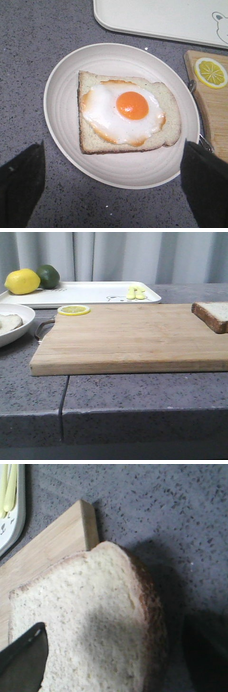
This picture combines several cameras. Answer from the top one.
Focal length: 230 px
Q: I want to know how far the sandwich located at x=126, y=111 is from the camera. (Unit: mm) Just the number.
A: 280
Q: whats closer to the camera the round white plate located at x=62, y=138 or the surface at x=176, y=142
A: round white plate located at x=62, y=138
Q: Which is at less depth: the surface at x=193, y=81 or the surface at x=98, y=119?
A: surface at x=98, y=119
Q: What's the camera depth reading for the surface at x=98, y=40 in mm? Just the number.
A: 357
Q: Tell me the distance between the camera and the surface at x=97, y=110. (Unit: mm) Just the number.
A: 270
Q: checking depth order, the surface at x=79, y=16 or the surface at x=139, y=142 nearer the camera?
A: surface at x=139, y=142
